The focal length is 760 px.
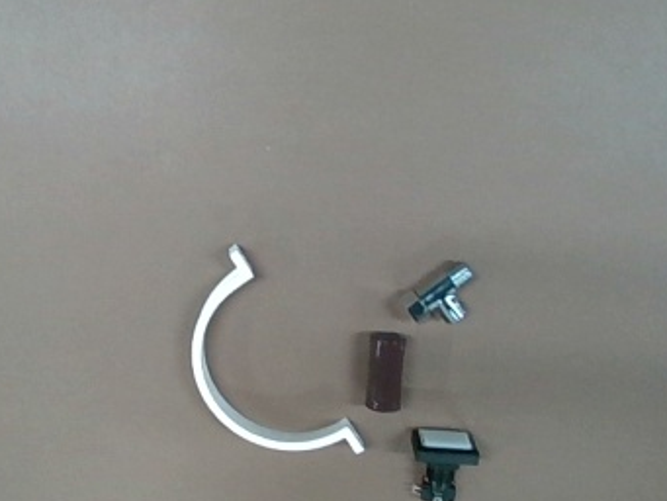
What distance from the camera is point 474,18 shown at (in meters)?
0.605

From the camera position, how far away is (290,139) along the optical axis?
2.004 feet

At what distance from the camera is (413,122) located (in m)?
0.615

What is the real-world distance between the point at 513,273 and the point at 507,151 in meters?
0.098

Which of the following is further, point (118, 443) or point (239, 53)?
point (118, 443)

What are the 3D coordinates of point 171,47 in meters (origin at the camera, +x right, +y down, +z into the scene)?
(-0.129, -0.161, 0.594)

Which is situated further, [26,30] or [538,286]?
[538,286]

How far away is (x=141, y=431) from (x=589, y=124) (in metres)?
0.445

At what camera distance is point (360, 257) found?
0.629m

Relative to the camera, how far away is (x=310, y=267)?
2.060 feet

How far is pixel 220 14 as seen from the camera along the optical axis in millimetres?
593

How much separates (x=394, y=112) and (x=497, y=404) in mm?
257

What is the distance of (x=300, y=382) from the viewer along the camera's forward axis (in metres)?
0.643

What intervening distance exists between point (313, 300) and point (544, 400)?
210mm

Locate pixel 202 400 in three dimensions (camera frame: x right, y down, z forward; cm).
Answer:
(-11.3, 12.9, 64.0)

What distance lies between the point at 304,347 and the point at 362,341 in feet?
0.161

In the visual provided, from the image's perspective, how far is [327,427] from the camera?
64.9 centimetres

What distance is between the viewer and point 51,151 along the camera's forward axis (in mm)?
600

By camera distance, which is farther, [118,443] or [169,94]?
[118,443]

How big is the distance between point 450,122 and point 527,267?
133 millimetres

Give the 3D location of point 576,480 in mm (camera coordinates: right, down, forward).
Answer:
(204, 196, 669)
